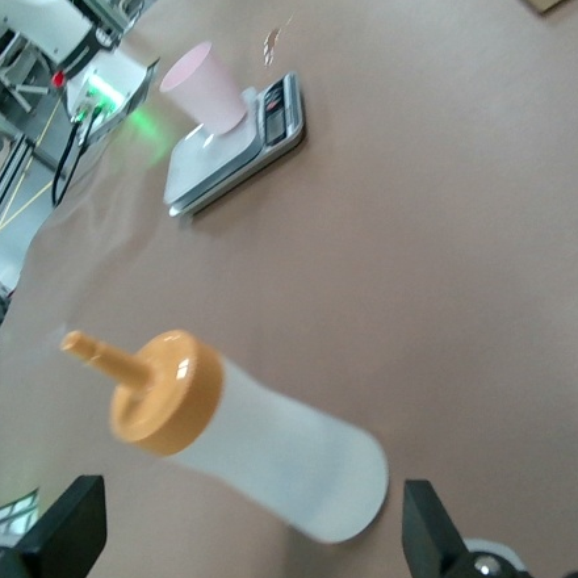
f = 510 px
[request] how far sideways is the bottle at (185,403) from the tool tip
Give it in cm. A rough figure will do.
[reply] 3 cm to the left.
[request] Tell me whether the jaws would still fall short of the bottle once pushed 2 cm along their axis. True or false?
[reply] True.
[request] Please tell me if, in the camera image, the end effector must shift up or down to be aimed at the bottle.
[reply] Up.
